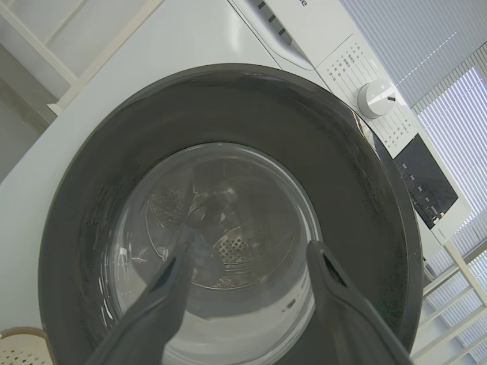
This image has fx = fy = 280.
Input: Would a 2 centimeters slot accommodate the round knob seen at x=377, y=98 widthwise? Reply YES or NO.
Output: NO
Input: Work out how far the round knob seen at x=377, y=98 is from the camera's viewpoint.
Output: Depth: 39.7 centimeters.
